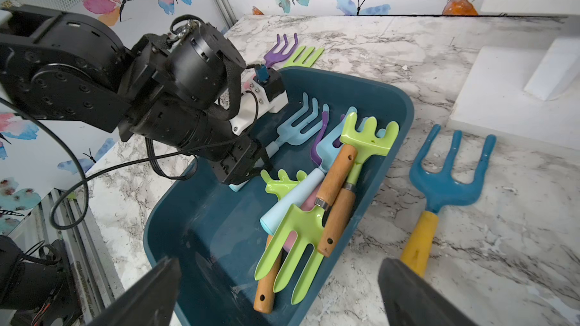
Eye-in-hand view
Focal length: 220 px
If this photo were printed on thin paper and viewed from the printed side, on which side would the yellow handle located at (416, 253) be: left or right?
Right.
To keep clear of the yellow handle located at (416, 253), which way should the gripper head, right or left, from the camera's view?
Left.
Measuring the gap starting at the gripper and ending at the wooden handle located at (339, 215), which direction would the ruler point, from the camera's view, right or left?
Right.
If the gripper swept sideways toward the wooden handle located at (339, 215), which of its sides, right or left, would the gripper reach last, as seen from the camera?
Right.
